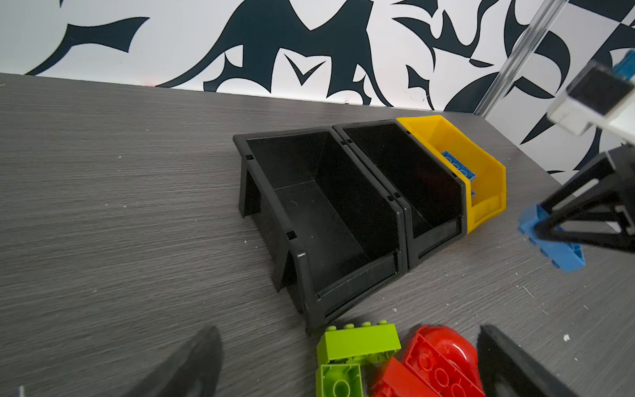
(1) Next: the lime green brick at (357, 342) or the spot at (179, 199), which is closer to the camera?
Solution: The lime green brick at (357, 342).
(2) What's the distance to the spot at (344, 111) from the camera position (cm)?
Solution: That's 55 centimetres.
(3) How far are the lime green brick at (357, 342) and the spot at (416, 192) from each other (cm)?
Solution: It comes to 23 centimetres.
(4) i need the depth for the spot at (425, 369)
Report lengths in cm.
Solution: 22 centimetres.
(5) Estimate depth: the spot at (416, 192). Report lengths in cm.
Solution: About 37 centimetres from the camera.
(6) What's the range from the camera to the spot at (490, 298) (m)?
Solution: It's 0.31 metres away.
